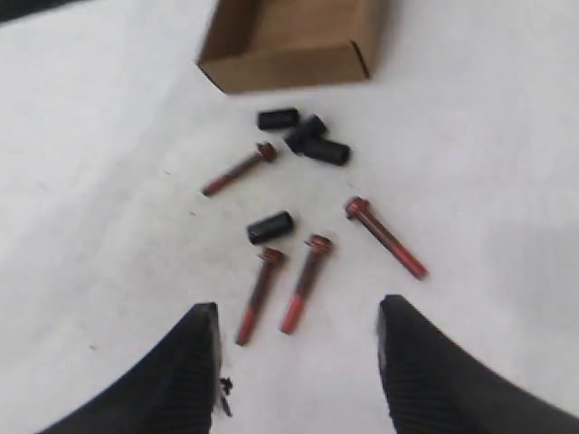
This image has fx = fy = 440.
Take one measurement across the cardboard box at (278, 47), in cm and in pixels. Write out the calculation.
True size ≈ 13.3 cm
Endpoints: (203, 47), (377, 47)
Size in pixels = 377 − 203 = 174 px
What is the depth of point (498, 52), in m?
0.29
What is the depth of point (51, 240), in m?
0.41
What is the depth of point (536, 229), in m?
0.25
